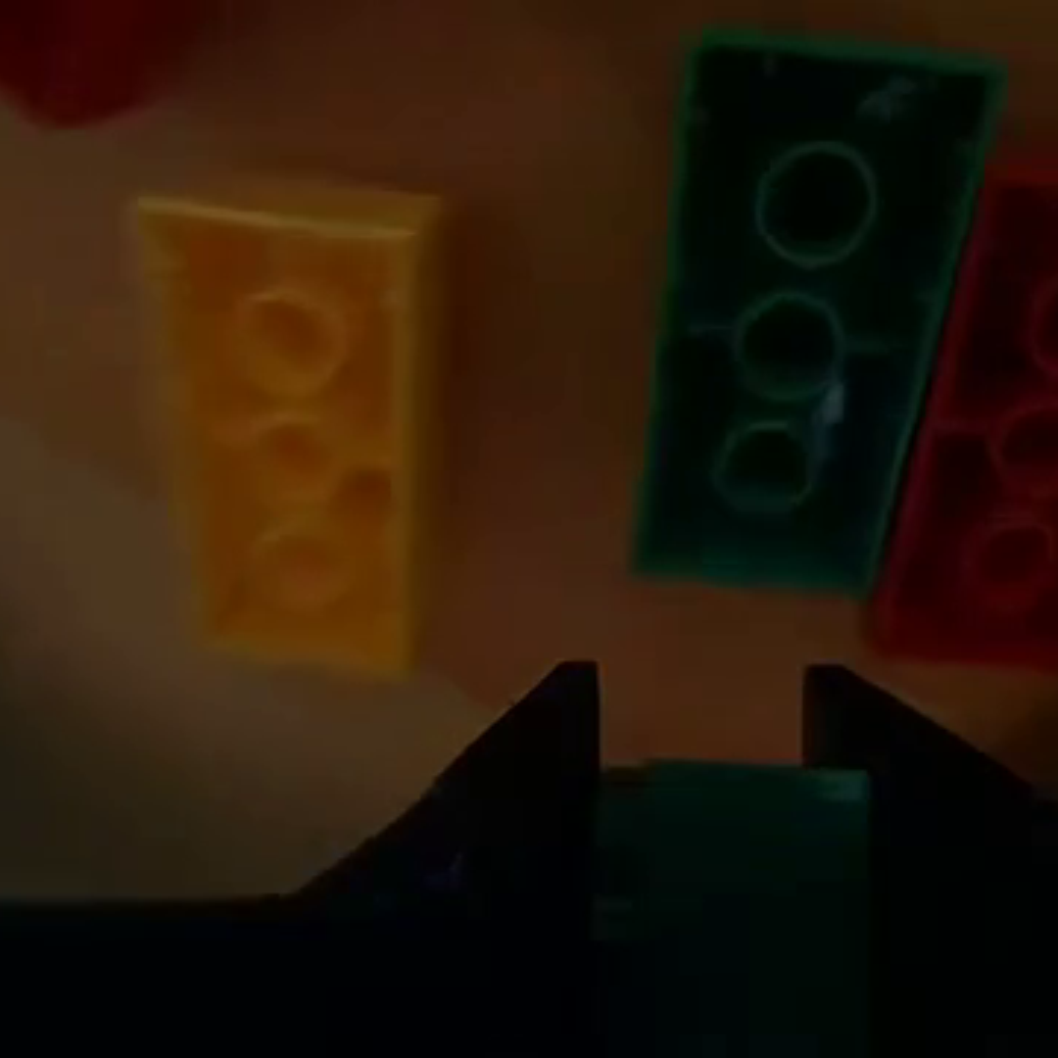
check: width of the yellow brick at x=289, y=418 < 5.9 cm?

Yes

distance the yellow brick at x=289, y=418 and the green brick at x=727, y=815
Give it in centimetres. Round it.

About 8 cm

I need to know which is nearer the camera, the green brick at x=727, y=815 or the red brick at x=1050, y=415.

The green brick

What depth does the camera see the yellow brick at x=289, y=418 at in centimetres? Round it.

About 12 cm

